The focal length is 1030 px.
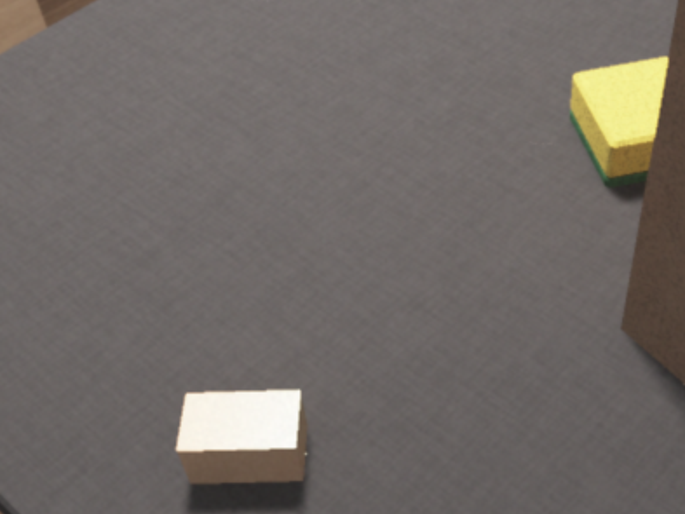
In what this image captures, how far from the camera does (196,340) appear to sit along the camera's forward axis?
1.526ft

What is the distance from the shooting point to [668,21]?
60.1 cm

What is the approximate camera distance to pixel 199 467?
1.324 ft

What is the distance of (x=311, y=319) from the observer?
1.532 feet

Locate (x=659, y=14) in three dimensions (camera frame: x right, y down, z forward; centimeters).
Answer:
(18.7, -14.2, 60.6)

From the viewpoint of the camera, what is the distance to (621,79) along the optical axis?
0.521 meters

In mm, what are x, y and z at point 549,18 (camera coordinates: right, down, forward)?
(123, -141, 613)

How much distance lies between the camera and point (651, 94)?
51.0 cm

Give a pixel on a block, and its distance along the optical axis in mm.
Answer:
(243,438), 396 mm

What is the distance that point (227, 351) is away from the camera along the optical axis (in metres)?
0.459

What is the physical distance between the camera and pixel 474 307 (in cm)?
46.3
